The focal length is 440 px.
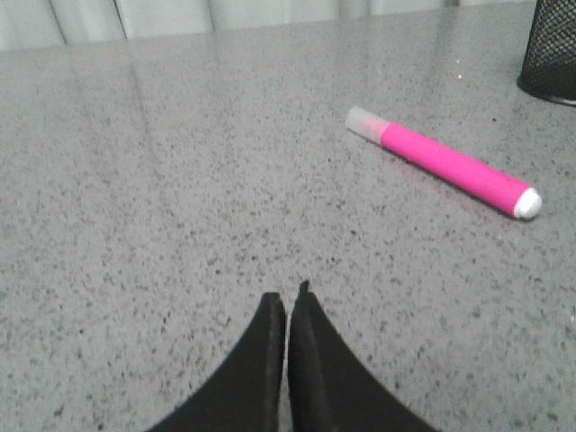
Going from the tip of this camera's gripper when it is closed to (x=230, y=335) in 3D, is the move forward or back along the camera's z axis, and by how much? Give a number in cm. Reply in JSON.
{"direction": "forward", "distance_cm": 5.5}

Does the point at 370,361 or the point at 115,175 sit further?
the point at 115,175

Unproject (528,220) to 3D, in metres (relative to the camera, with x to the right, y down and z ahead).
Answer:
(0.116, 0.011, 0.216)

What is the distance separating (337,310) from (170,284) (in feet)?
0.243

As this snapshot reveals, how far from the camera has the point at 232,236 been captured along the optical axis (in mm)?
221

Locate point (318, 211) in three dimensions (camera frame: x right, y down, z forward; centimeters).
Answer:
(1.6, 0.7, 23.4)

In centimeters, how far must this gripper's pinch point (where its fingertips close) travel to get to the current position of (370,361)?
5.7

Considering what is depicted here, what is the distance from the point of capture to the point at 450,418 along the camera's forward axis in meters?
0.140

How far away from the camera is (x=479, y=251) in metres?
0.200

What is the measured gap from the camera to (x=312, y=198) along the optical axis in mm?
244

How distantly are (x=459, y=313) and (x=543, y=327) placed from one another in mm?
29

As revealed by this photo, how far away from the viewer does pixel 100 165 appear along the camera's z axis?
297 millimetres

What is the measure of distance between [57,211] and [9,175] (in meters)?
0.072

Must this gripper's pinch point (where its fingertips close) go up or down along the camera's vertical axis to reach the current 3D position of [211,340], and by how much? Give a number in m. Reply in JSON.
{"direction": "down", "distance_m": 0.021}

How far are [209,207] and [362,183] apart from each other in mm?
87

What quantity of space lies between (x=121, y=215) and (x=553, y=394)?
20.9 cm

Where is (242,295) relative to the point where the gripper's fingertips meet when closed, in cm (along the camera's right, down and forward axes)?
(-1.9, 0.8, 7.2)

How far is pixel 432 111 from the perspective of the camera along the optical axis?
1.060 ft

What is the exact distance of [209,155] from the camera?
29.5 cm

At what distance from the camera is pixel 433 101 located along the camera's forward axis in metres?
0.336

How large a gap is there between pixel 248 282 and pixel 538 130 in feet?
0.701

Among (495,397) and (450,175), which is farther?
(450,175)

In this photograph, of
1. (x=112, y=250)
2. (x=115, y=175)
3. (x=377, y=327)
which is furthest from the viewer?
(x=115, y=175)

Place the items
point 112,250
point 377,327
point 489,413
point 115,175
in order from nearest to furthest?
1. point 489,413
2. point 377,327
3. point 112,250
4. point 115,175

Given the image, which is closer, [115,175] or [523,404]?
[523,404]

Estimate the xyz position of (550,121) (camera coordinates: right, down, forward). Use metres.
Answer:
(0.171, -0.050, 0.293)

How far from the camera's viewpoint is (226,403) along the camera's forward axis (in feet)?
0.219
